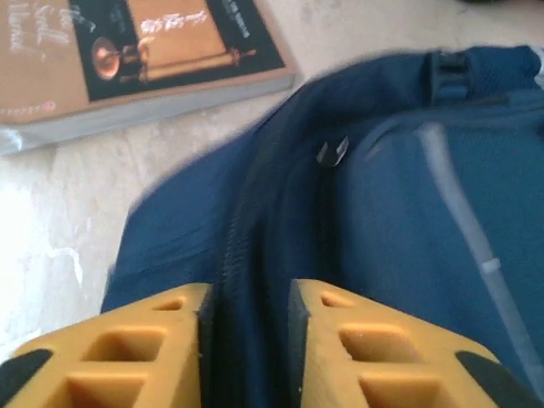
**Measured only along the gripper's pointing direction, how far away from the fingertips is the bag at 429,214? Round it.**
approximately 7 cm

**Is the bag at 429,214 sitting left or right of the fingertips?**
right

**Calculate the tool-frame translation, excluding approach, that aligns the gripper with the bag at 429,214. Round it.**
right: 7 cm, then down: 3 cm

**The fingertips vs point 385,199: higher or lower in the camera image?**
lower

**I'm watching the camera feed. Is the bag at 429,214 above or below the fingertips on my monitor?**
above

